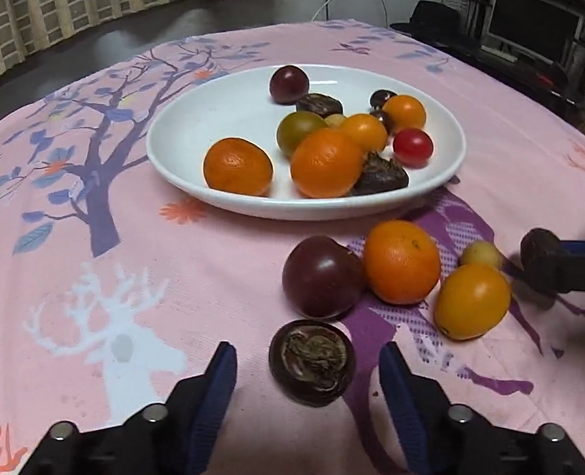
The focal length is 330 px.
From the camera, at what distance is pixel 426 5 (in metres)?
0.962

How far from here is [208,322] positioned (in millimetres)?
160

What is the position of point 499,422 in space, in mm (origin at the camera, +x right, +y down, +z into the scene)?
(98, 85, 114)

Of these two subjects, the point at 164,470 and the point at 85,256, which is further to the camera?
the point at 85,256

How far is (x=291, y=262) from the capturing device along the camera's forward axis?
5.91 inches

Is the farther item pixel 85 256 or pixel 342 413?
pixel 85 256

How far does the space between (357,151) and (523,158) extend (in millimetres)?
206

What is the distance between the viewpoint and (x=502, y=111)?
13.01 inches

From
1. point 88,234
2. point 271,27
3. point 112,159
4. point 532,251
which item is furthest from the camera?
point 271,27

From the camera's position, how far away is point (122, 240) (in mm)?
200

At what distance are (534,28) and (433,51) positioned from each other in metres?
1.047

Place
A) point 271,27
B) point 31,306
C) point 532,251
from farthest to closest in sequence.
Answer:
point 271,27 > point 31,306 > point 532,251

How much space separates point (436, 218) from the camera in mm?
206

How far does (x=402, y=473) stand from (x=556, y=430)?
0.075m

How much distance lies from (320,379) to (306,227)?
0.324ft

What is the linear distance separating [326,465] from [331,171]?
15.1cm

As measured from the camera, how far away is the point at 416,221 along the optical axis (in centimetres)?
20.3

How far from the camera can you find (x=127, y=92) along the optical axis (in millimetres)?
390

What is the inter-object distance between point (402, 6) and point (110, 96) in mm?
1290

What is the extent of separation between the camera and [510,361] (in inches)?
5.38

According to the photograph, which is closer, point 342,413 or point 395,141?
point 342,413

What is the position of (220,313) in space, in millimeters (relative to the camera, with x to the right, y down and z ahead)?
(-37, 38, 163)

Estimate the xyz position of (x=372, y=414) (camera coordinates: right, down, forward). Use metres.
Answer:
(0.035, 0.077, 0.127)
